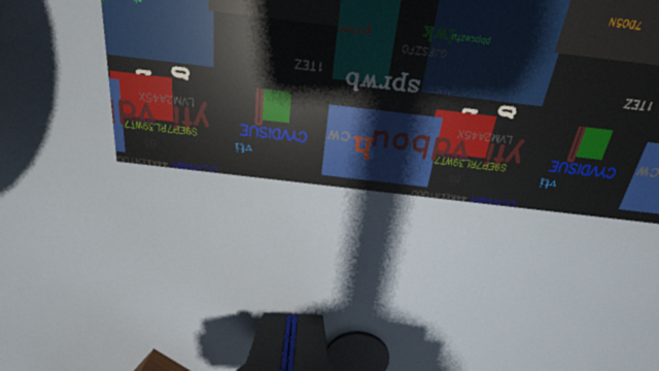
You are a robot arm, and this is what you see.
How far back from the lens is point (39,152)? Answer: 4.8 inches
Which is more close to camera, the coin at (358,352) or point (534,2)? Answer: point (534,2)
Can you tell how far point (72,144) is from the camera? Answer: 4.8 inches
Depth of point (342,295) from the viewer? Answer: 5.5 inches
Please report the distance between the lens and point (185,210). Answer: 5.1 inches
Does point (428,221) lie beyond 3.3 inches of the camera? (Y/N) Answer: Y
